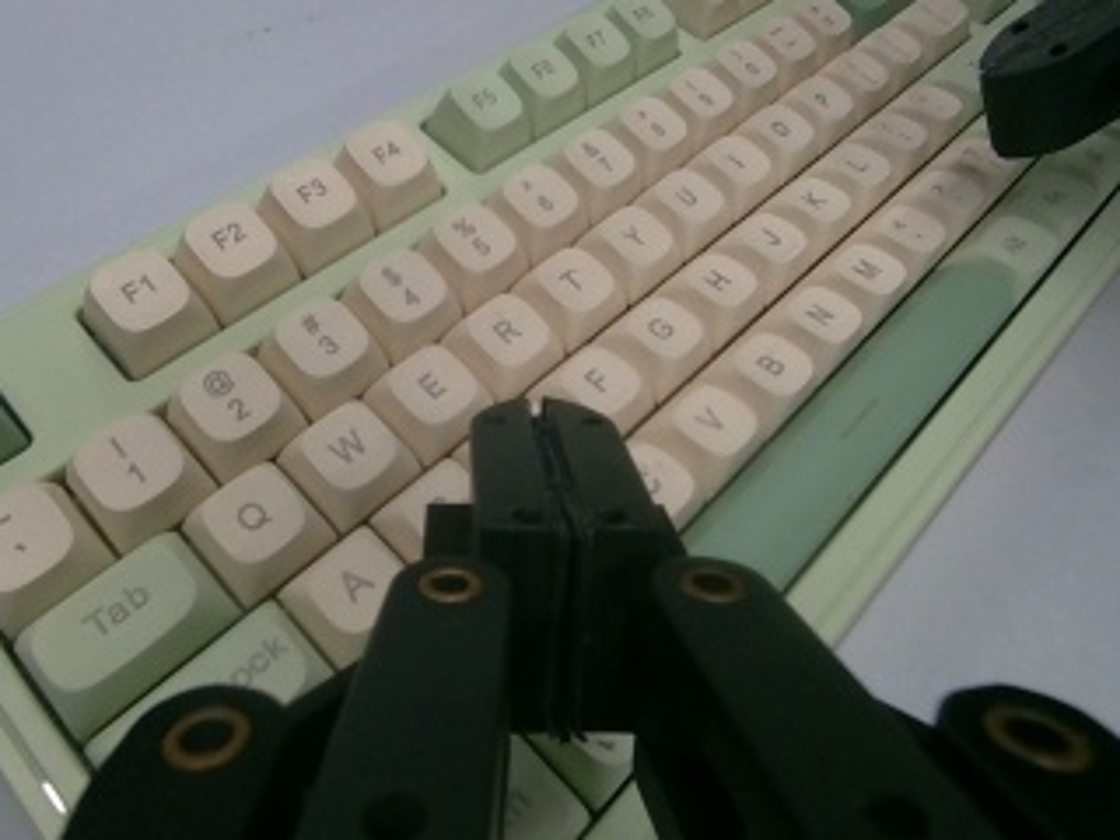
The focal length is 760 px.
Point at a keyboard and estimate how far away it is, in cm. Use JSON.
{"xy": [694, 225], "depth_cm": 16.2}
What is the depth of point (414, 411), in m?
0.131
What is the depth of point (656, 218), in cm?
16.5
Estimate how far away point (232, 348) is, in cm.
13.9
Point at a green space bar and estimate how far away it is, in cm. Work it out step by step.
Pixel: (785, 498)
Edges: (824, 389), (895, 457)
Size in the image = √((895 − 824)² + (457 − 389)²) = 98 px
Actual size ≈ 1.7 cm
Depth = focal length × actual size / size in the image = 760 × 1.7 / 98 = 13.2 cm
